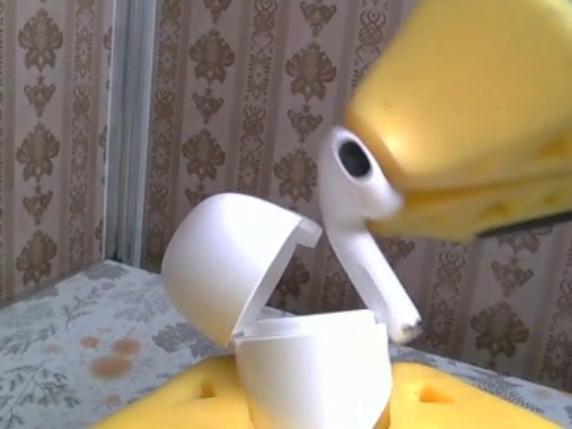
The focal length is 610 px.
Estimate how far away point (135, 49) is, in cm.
82.9
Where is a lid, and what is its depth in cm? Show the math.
Position in the image: (230, 250)
Endpoints: (183, 315), (271, 204)
Span in pixels = sqrt((271 - 183)^2 + (315 - 204)^2) = 142 px
Actual span: about 1.9 cm
Depth = focal length * actual span / span in pixels = 610 * 1.9 / 142 = 8.2 cm
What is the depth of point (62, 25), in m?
0.73
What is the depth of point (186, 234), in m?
0.08
